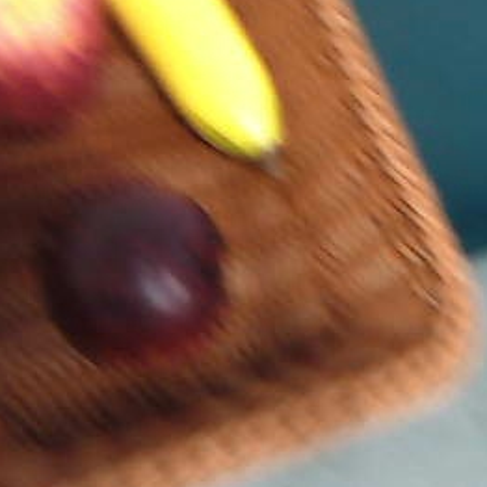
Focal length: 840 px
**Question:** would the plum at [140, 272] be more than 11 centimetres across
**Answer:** No

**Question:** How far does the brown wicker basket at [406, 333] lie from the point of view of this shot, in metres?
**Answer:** 0.298 metres

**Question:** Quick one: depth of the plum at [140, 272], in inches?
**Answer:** 10.1 inches

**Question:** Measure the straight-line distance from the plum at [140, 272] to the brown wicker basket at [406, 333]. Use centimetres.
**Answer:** 9.4 centimetres

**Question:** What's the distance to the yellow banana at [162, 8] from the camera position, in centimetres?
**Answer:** 30.2 centimetres

